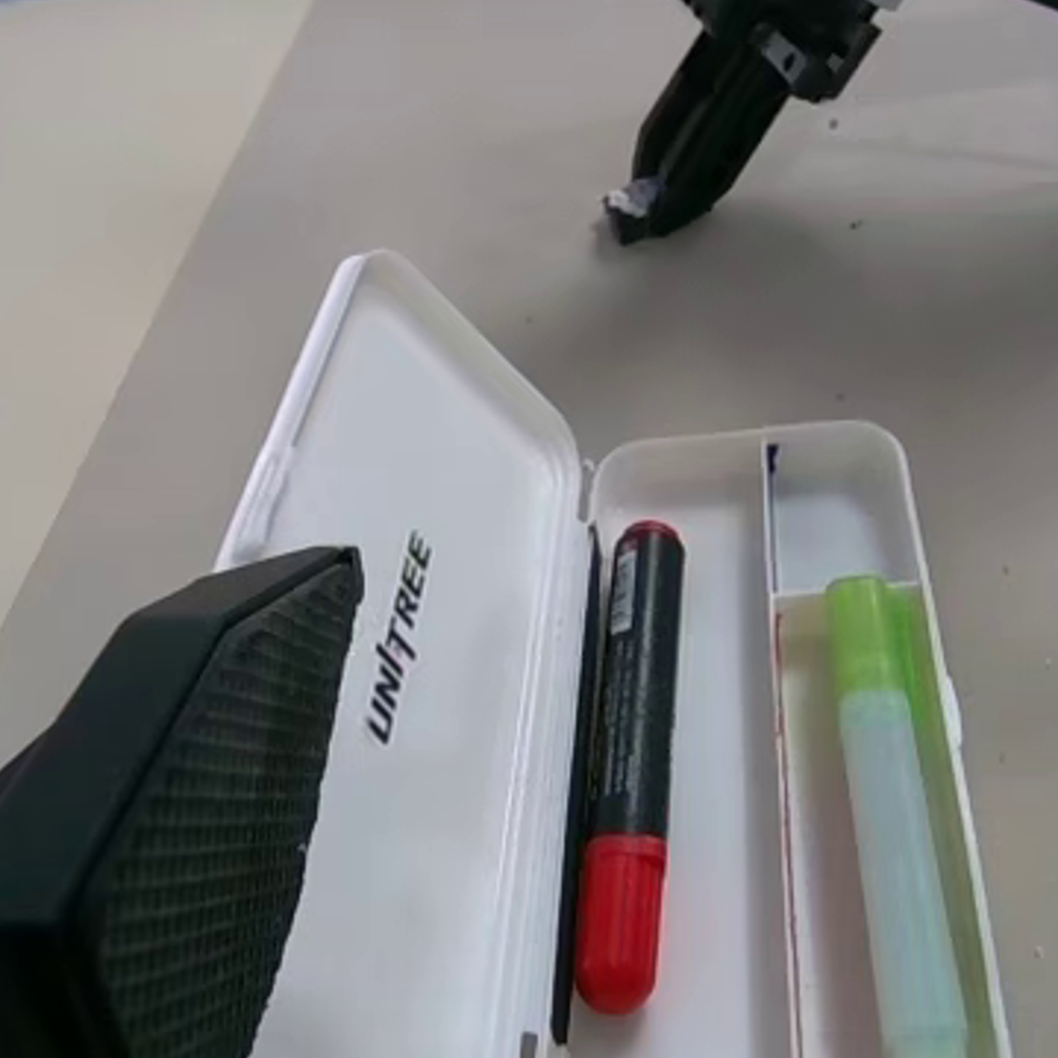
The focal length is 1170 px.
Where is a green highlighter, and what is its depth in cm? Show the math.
Pixel: (909, 927)
Edge pixels: (857, 847), (933, 838)
Apparent span = sqrt((933 - 857)^2 + (847 - 838)^2) = 77 px
Physical span: about 1.6 cm
Distance from the camera = focal length * physical span / apparent span = 1170 * 1.6 / 77 = 24.3 cm
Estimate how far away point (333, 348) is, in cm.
22.9
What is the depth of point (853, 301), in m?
0.374
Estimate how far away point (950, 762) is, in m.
0.249
